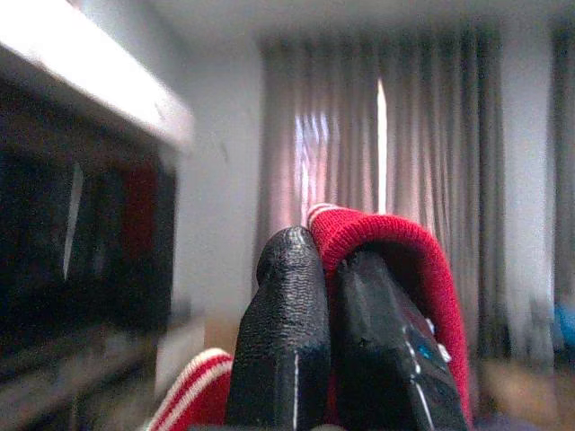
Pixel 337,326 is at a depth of 67 millimeters.
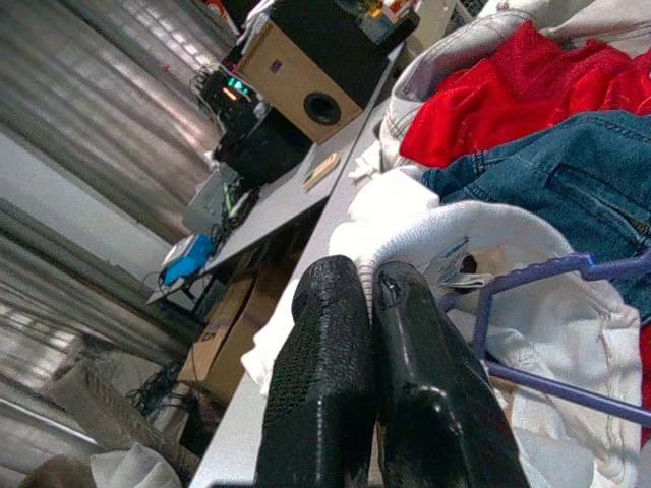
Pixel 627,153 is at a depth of 247 millimeters.
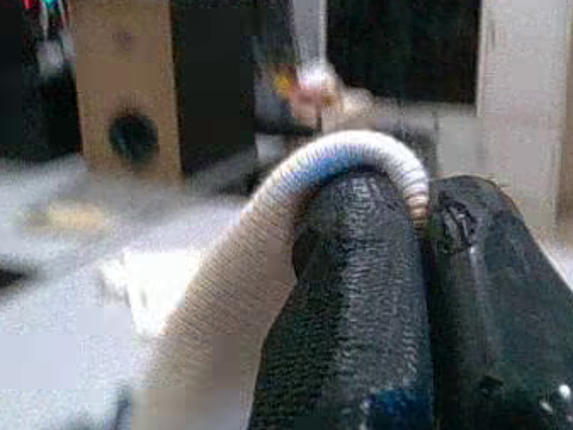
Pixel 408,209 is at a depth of 81 millimeters.
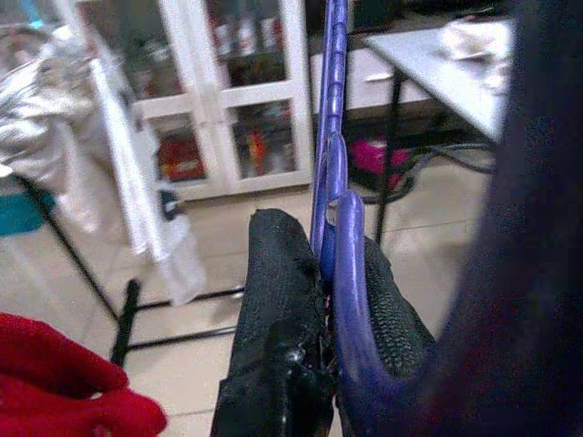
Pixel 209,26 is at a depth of 1135 millimeters.
